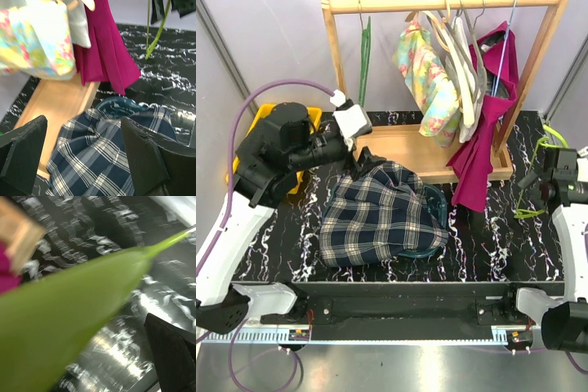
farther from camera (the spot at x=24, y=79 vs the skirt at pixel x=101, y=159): the spot at x=24, y=79
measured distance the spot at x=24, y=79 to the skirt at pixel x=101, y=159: 22 inches
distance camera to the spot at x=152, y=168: 3 inches
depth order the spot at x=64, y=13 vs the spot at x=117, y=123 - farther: the spot at x=117, y=123
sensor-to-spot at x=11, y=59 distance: 14 inches
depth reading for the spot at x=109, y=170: 15 inches
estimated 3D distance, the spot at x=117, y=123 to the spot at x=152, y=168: 13 inches
